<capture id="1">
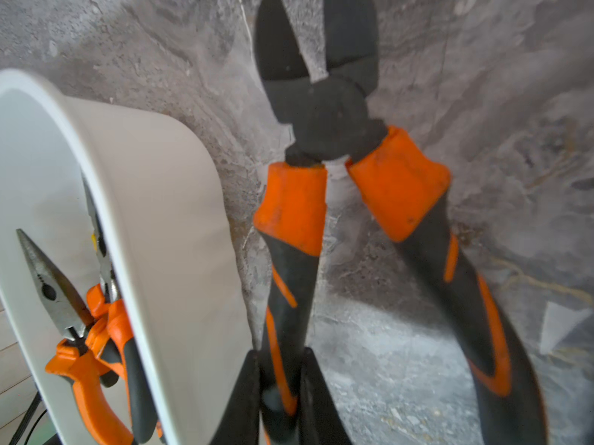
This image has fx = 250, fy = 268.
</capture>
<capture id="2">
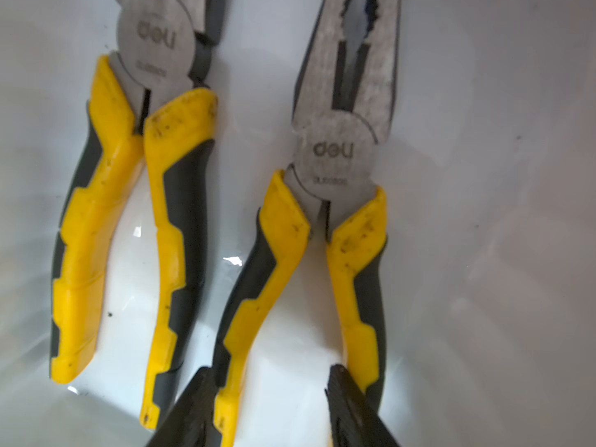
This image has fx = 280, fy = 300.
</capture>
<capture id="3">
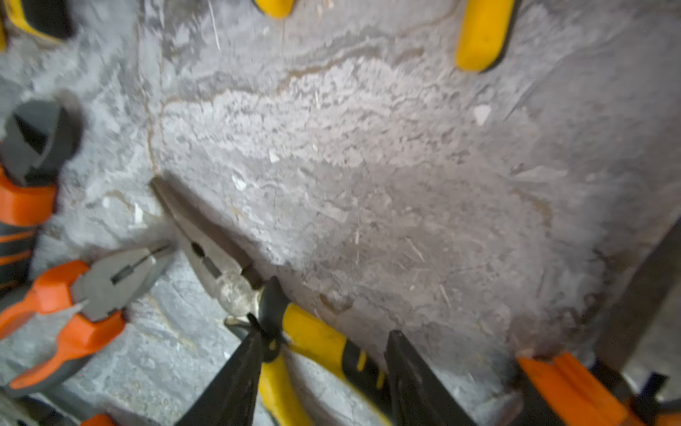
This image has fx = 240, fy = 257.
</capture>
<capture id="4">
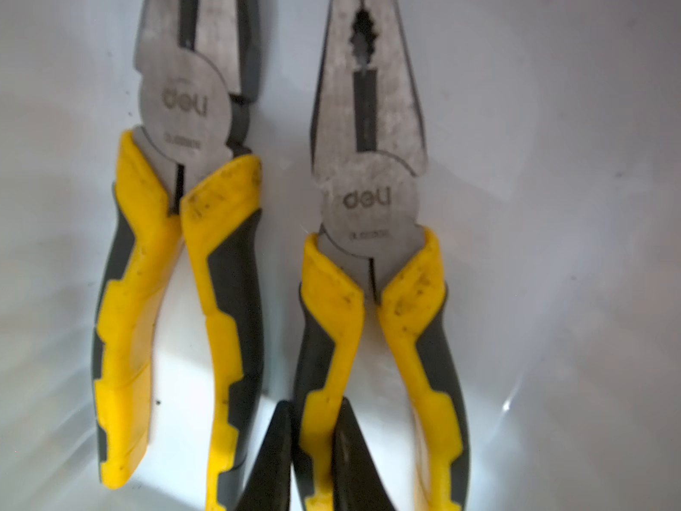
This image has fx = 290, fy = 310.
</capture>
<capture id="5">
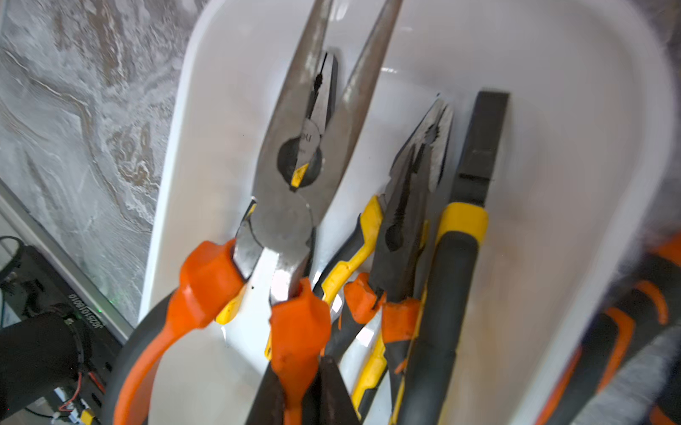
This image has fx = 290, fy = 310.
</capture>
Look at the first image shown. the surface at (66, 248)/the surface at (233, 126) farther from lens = the surface at (66, 248)
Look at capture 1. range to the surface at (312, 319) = 130 mm
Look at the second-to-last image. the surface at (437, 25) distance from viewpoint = 63 mm
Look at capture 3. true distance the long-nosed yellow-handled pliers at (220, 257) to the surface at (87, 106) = 96 mm
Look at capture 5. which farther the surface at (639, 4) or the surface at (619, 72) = the surface at (639, 4)
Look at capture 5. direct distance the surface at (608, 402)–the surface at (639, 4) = 163 mm
